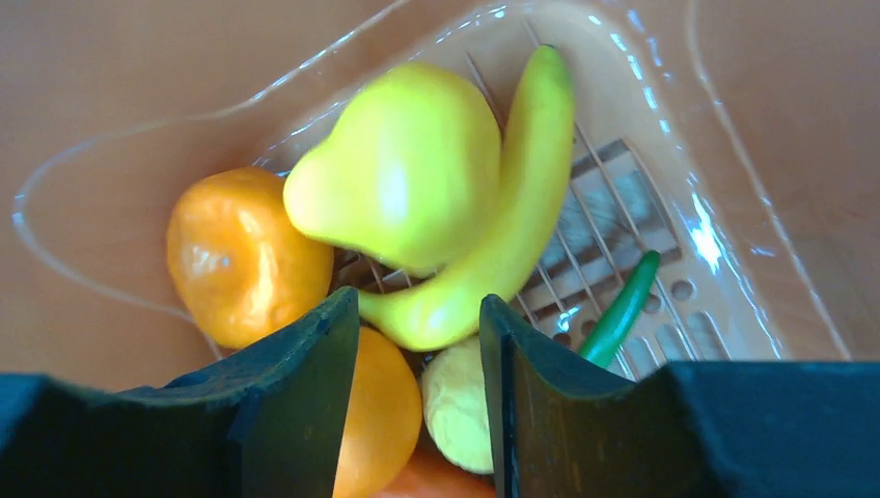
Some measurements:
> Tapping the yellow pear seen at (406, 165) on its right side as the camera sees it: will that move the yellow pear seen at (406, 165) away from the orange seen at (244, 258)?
no
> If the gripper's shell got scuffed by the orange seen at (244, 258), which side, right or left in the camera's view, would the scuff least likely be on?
right
